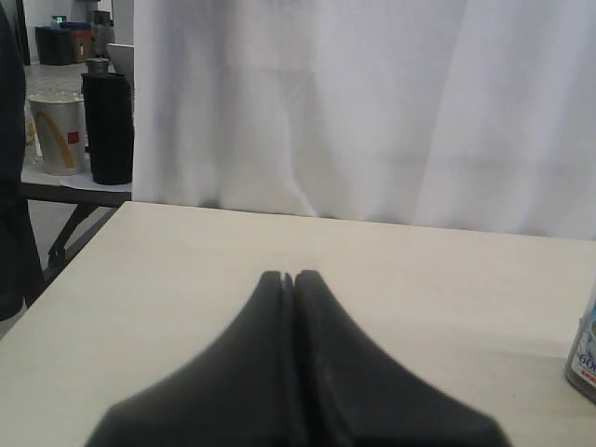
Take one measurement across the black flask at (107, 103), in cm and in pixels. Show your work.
Real span ≈ 22.0 cm
Endpoints: (105, 59), (111, 185)
Apparent span = √((111 - 105)² + (185 - 59)²) = 126 px
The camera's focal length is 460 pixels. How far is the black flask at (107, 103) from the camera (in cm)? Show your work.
Distance = focal length × real span / apparent span = 460 × 22.0 / 126 = 80.3 cm
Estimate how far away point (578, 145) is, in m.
0.673
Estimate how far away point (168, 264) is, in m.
0.552
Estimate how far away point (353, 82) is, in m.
0.627
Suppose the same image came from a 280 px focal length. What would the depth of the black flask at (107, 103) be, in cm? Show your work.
Distance = focal length × real span / apparent span = 280 × 22.0 / 126 = 48.9 cm
